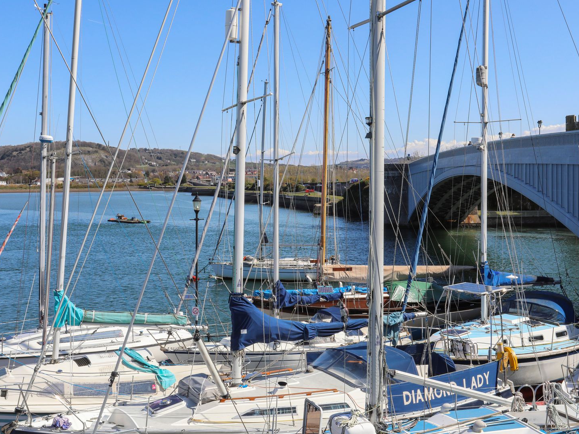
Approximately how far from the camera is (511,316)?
655 inches

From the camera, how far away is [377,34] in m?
7.70

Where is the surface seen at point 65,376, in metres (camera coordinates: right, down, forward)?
(-5.05, 3.59, 12.44)

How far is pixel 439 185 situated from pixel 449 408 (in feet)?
141

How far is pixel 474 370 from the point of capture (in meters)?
10.9

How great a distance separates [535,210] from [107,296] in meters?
56.3

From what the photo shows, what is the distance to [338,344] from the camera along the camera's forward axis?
15901 millimetres

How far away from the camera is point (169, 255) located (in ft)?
131

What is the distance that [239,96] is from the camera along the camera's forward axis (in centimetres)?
1093

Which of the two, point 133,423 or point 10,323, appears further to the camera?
point 10,323

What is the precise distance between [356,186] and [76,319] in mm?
67426

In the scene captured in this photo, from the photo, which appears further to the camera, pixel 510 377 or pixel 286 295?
pixel 286 295

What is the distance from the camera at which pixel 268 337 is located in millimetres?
11677

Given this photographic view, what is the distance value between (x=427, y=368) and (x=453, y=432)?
4.82 metres

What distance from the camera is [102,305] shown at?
86.6 feet

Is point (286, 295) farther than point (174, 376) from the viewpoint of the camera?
Yes

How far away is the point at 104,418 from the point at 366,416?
15.8 ft

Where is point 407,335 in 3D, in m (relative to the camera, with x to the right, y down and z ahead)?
(3.65, 3.67, 17.02)

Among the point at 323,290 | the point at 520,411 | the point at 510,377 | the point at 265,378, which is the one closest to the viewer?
the point at 520,411

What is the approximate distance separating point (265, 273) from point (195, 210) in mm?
15368

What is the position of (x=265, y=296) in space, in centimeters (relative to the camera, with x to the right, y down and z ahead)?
(-103, 334, 2323)

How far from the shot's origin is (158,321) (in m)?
19.0

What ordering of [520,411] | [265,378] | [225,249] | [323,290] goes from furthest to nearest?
[225,249], [323,290], [265,378], [520,411]
